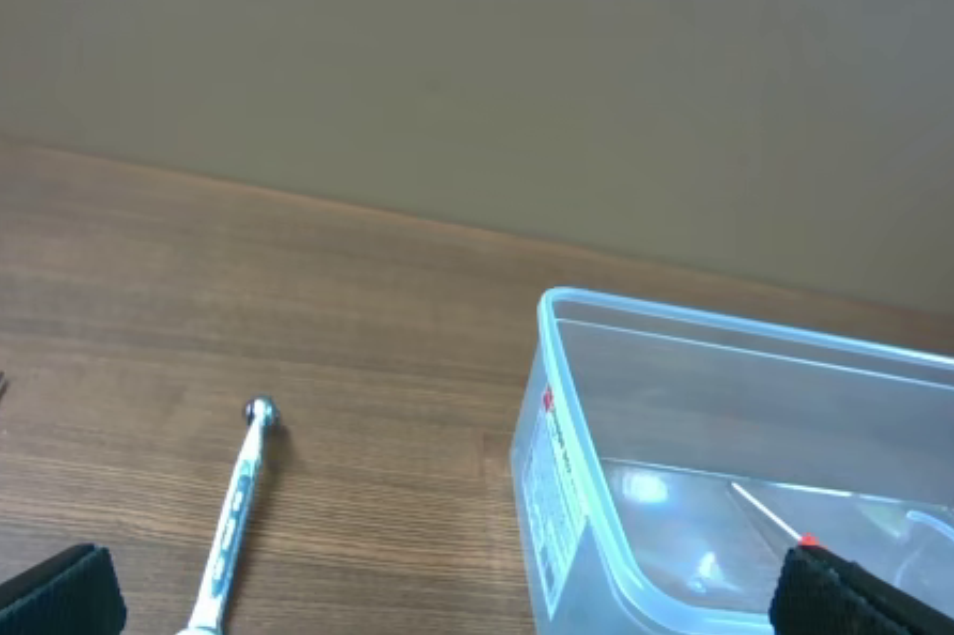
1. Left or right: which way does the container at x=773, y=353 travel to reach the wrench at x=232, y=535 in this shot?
Left.
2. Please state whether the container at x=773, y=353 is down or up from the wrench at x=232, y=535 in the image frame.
Up.
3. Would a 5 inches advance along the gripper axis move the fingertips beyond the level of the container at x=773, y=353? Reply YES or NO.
NO.
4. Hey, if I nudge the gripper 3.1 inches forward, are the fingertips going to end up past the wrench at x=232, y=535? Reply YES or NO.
NO.
